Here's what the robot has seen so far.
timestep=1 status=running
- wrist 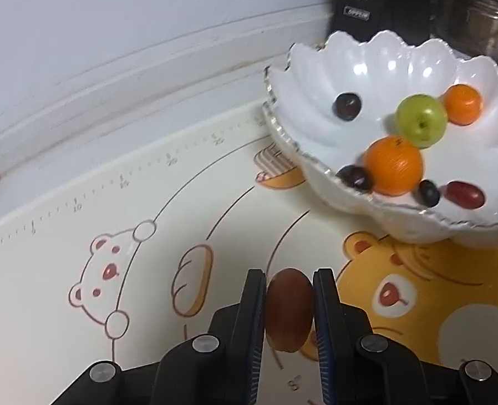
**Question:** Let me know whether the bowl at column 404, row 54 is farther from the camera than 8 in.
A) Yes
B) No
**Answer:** A) Yes

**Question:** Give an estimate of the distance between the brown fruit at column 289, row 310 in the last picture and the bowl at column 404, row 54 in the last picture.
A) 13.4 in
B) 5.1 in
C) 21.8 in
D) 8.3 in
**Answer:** A) 13.4 in

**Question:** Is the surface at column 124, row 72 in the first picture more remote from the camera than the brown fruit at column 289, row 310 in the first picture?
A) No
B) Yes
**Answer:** B) Yes

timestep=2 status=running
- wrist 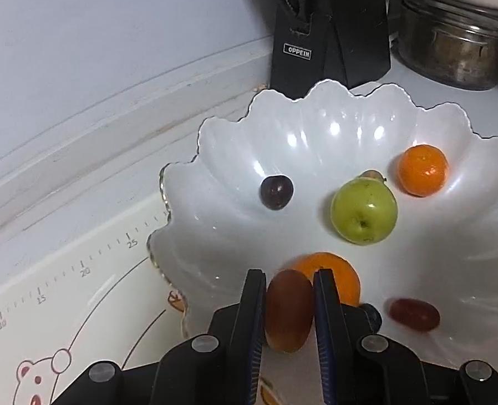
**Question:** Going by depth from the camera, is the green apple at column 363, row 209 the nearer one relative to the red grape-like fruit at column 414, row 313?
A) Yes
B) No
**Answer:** B) No

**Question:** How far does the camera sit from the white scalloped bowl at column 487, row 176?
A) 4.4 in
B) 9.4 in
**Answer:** B) 9.4 in

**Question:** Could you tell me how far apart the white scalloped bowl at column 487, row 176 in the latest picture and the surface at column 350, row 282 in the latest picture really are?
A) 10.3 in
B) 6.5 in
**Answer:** B) 6.5 in

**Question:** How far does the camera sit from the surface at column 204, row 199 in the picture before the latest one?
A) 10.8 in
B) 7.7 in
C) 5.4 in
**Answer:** A) 10.8 in

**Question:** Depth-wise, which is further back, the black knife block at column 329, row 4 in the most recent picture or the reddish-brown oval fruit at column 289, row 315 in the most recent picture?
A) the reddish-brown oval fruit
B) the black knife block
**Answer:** B) the black knife block

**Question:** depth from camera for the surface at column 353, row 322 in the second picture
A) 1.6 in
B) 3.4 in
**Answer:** B) 3.4 in

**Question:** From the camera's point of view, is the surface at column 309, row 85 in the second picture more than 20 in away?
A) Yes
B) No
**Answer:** B) No

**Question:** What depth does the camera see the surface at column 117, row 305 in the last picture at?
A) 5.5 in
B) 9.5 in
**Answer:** B) 9.5 in

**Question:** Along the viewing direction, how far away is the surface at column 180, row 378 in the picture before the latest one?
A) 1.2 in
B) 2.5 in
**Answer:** B) 2.5 in

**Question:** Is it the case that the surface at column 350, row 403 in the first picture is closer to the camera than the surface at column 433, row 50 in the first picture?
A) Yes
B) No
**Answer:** A) Yes

